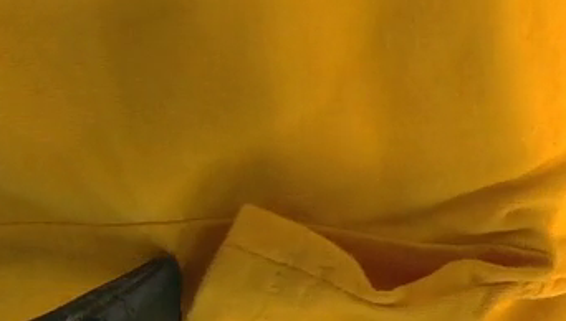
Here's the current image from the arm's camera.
Seen from the camera, which is farther off, the spot at pixel (x=116, y=318) or the spot at pixel (x=311, y=143)?
Answer:
the spot at pixel (x=311, y=143)
Calculate the distance from the spot at pixel (x=267, y=118) to the spot at pixel (x=311, y=143).
Answer:
0.4 inches
In this image, is the spot at pixel (x=197, y=212) over 9 inches away from the camera? (Y/N)
Answer:
N
Range to the spot at pixel (x=196, y=260)?
Answer:
6.3 inches
Estimate the distance between the camera and the spot at pixel (x=267, y=118).
Answer:
5.8 inches
What's the camera depth reading for the spot at pixel (x=134, y=153)?
Answer:
5.7 inches
How far is it from the spot at pixel (x=134, y=153) over to the spot at pixel (x=196, y=260)?
Answer:
1.1 inches
How far is the spot at pixel (x=116, y=318) to the spot at pixel (x=197, y=212)?
Answer:
1.5 inches
